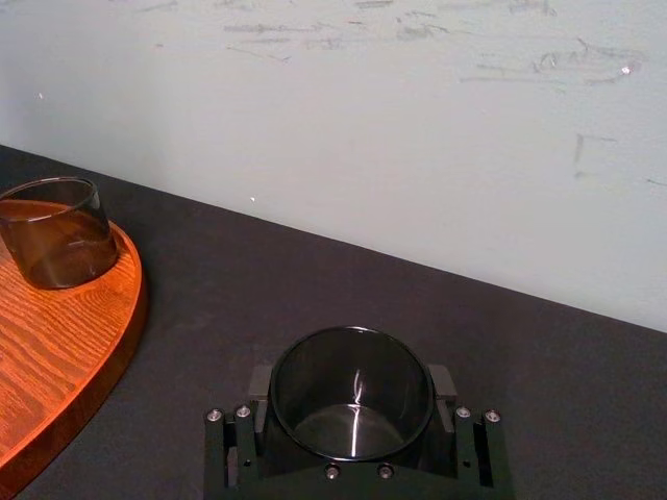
If I'm looking through this camera, how far away is the surface at (x=631, y=81) (m)? Number only.
Answer: 0.235
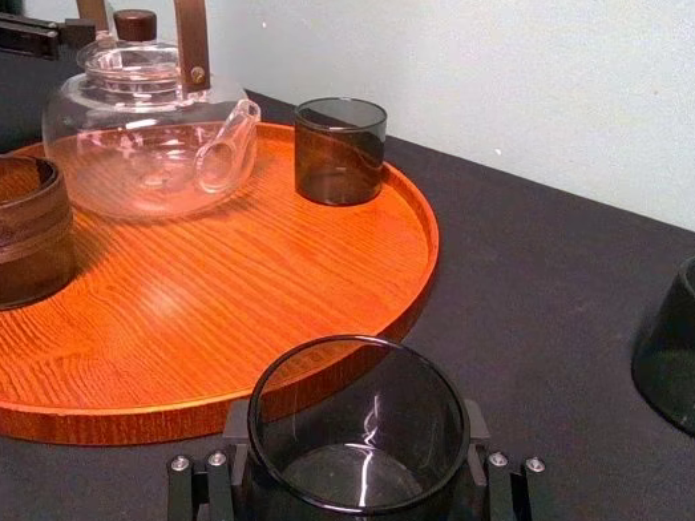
If I'm looking through this camera, how far away is the smoked cup near (x=340, y=150) (m)? Number only.
Answer: 0.358
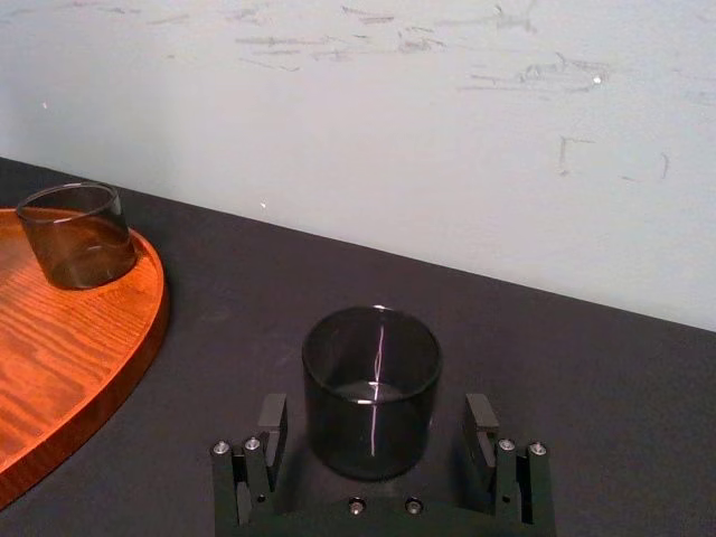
If I'm looking through this camera, how far away is the surface at (x=403, y=401) (m)? Number only.
Answer: 0.184
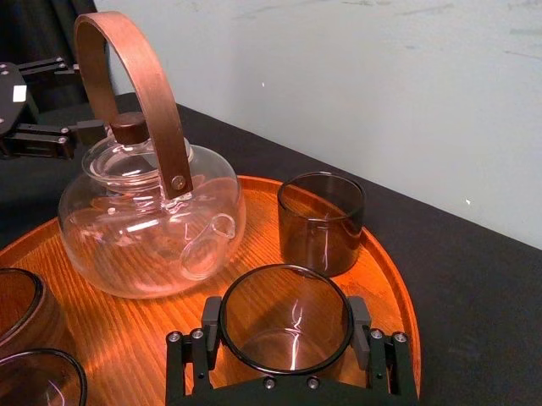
If I'm looking through this camera, how far away is the surface at (x=254, y=290) (m)? Number only.
Answer: 0.187
